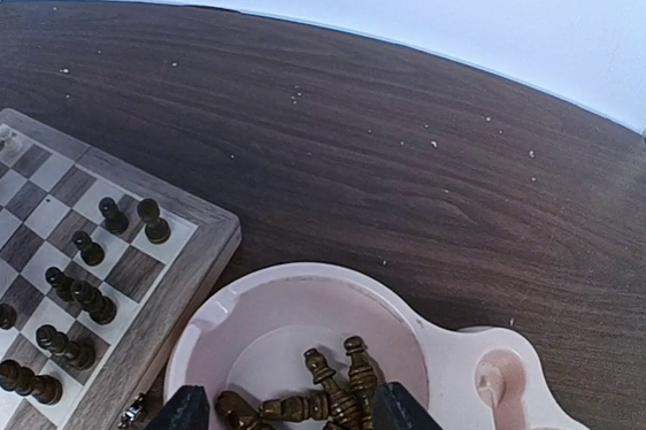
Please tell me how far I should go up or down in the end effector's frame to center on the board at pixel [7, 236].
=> You'd move 3.5cm down.
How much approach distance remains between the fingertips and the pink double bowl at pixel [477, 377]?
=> 6.0cm.
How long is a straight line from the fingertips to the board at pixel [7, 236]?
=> Close to 25.4cm.
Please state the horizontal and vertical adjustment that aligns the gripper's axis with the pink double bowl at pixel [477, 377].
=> Go 10.1cm to the right and 7.2cm down.
